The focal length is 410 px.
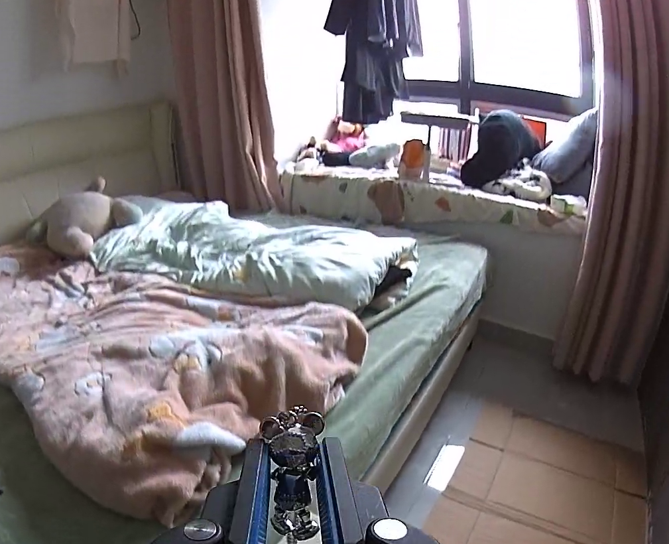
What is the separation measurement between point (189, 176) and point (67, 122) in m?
0.823

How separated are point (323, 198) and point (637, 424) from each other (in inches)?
70.24

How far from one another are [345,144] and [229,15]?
116.8cm

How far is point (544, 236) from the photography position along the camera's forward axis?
1549 mm

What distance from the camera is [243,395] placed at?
24.03 inches

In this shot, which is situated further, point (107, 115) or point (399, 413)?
point (107, 115)

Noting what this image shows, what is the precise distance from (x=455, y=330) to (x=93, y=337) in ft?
3.223

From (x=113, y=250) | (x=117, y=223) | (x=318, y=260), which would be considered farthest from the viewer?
(x=117, y=223)

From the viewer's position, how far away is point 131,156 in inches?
87.04

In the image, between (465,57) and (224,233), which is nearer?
(224,233)

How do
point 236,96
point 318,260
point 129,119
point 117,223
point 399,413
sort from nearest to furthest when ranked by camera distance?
point 399,413, point 318,260, point 117,223, point 236,96, point 129,119

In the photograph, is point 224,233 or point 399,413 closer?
point 399,413

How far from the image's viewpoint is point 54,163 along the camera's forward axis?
177.9 centimetres

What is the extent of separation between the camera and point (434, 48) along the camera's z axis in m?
2.421

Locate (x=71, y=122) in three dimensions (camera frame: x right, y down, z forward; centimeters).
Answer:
(-140.8, -91.5, 183.8)

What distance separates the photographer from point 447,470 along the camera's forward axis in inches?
42.84

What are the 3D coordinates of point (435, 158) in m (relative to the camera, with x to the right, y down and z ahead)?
(0.630, -0.717, 2.421)

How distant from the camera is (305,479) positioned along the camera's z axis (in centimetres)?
10.2

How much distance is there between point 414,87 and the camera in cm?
258.8

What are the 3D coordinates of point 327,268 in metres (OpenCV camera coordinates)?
(-0.018, -0.009, 1.050)

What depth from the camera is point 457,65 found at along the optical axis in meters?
2.384

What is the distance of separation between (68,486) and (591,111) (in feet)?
7.589

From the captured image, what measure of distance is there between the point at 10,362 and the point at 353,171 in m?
1.990
